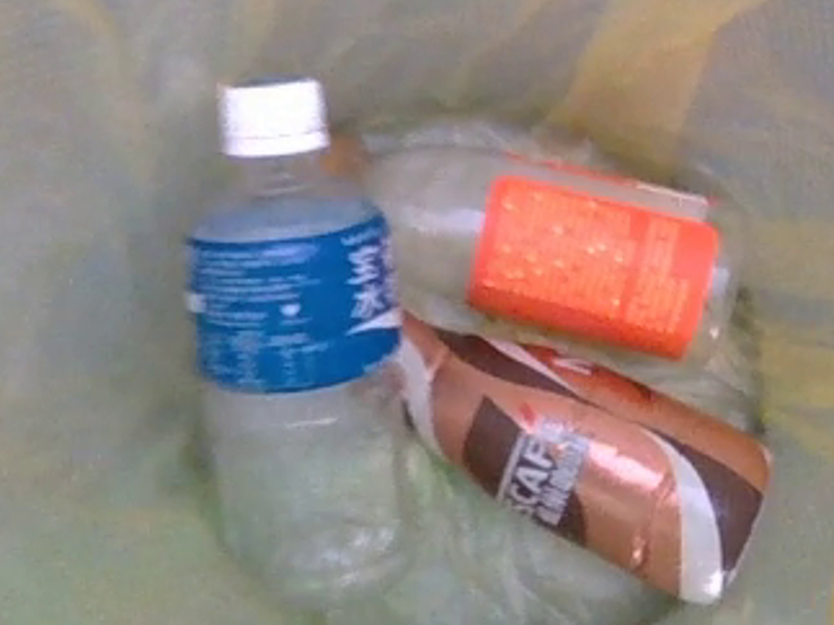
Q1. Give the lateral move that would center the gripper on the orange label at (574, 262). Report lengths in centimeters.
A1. 8.1 right

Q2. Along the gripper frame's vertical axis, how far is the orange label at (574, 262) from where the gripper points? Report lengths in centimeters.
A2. 9.8 down

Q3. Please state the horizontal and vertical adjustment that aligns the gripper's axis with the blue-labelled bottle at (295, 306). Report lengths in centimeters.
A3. 1.0 left, 8.1 down

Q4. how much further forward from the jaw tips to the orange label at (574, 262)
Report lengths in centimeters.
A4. 22.5

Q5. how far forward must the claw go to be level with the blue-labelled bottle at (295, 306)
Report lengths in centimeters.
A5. 17.1

